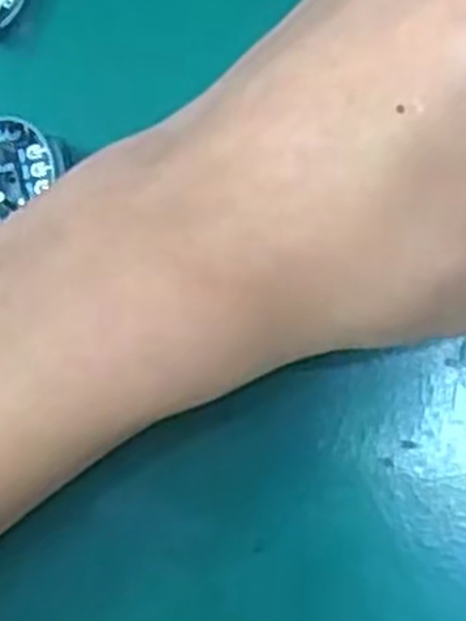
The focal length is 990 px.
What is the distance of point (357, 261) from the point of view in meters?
0.162

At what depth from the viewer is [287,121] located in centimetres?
16.2

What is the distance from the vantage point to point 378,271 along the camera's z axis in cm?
16.3

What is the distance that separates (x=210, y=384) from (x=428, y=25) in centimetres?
6.9

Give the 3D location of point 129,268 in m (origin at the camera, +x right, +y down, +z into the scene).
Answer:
(-0.017, -0.007, 0.160)

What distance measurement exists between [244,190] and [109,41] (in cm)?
7.5

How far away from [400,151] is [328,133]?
0.038ft

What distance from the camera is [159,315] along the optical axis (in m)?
0.157

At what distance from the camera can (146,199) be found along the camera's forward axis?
0.166 meters

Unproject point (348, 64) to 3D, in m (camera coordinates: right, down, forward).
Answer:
(0.019, -0.041, 0.161)

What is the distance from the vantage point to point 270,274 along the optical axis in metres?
0.160

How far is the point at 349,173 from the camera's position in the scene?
6.19 inches

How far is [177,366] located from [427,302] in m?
0.043

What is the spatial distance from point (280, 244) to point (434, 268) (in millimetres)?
26

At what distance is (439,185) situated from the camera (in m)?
0.159

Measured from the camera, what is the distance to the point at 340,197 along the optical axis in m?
0.158

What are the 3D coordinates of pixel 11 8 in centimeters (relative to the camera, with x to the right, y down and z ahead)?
(-4.8, -6.6, 20.9)
